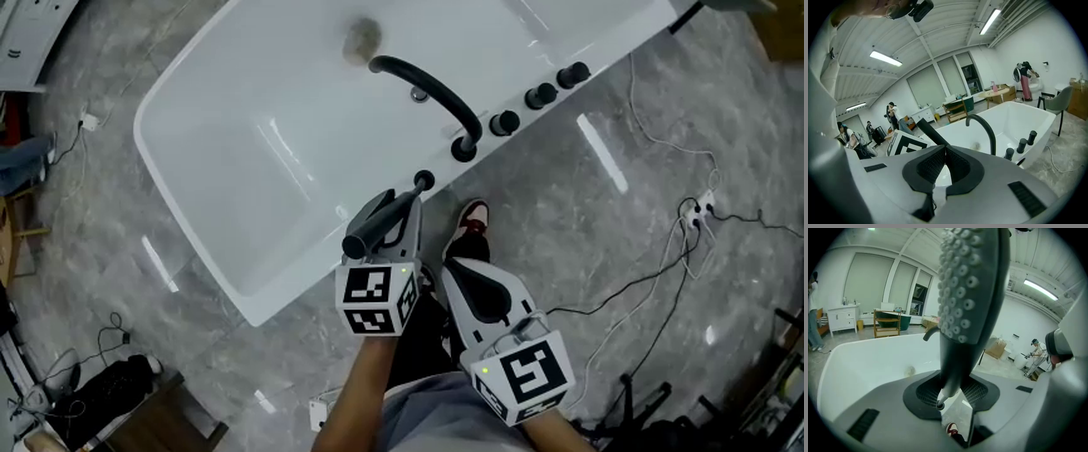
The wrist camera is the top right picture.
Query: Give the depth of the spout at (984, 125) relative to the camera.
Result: About 0.23 meters.
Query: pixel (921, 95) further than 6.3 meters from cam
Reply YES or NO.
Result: NO.
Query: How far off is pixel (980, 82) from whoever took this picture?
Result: About 2.93 meters.
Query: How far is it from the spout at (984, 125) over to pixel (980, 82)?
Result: About 3.45 meters.
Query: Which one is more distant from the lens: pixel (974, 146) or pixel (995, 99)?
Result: Pixel (995, 99).
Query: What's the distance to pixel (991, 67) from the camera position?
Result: About 2.48 meters.
